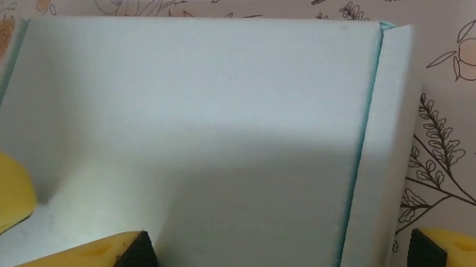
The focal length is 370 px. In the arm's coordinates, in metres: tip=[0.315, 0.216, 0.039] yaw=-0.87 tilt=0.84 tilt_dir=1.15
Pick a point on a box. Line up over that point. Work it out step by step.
Box: at (201, 155)
Spot straight below the gripper: (282, 247)
Gap right in the image ≈ -0.018 m
Gap up in the image ≈ 0.024 m
Image right, in the arm's axes = (cos(yaw), sin(yaw)) = (cos(-0.87), sin(-0.87)) = (0.645, -0.764)
Image up, in the arm's axes = (-sin(yaw), cos(yaw)) = (0.764, 0.645)
Move = gap right · image right + gap up · image up = -0.018 · (0.645, -0.764) + 0.024 · (0.764, 0.645) = (0.007, 0.029) m
New position = tip + move = (0.315, 0.216) + (0.007, 0.029) = (0.322, 0.245) m
Length of the move = √(0.007² + 0.029²) = 0.030 m
Lined up already (within 0.02 m)? 0.030 ≥ 0.02, so no
